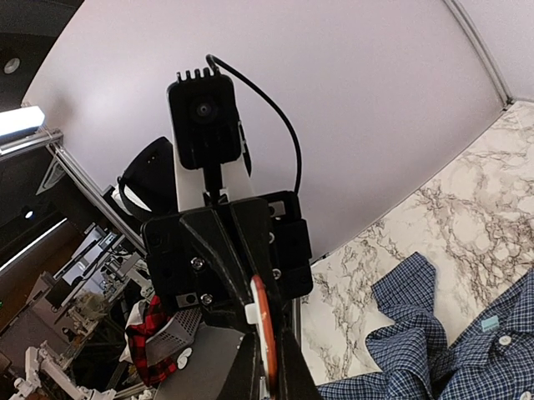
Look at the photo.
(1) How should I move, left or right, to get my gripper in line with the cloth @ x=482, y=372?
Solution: right
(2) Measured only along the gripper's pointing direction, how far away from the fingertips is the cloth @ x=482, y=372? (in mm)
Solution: Still 18 millimetres.
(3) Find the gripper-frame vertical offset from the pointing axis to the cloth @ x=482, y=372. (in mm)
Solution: Offset is 118 millimetres down.
